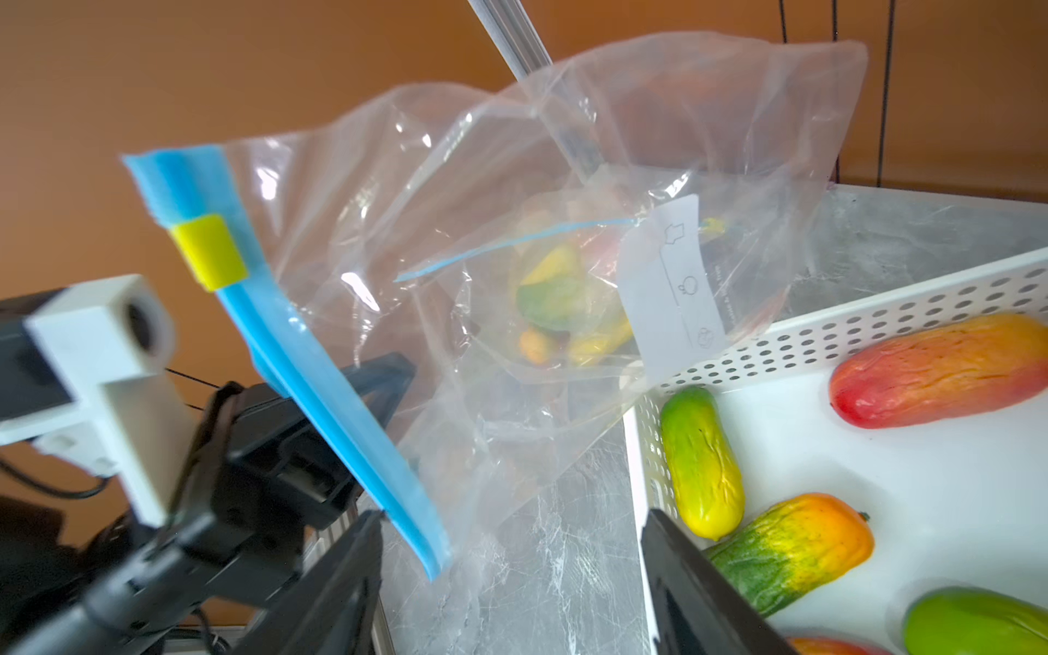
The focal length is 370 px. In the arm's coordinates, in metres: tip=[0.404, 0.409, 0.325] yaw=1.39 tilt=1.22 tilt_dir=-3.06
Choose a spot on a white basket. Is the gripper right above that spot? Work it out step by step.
White basket: pixel (947, 483)
Where the gripper would land: (742, 602)
Gap right in the picture ≈ 0.148 m
Gap up in the picture ≈ 0.058 m
Picture right, in the arm's axes = (cos(yaw), sin(yaw)) = (cos(1.39), sin(1.39)) = (0.180, 0.984)
Picture up, in the arm's axes = (-sin(yaw), cos(yaw)) = (-0.984, 0.180)
Move = gap right * picture right + gap up * picture up = 0.148 * (0.180, 0.984) + 0.058 * (-0.984, 0.180) = (-0.030, 0.156) m
Goal = tip + move = (0.404, 0.409) + (-0.030, 0.156) = (0.374, 0.565) m
Length of the move = sqrt((-0.030)^2 + 0.156^2) = 0.159 m
Lined up (within 0.02 m)? 0.159 >= 0.02, so no
